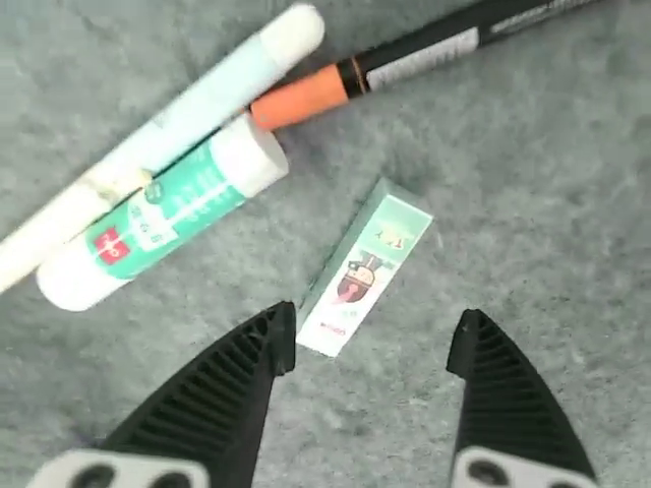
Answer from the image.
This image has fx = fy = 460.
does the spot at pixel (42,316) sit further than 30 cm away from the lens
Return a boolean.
False
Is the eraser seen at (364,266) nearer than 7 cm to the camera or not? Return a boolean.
False
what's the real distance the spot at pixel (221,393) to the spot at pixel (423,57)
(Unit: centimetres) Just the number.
9.4
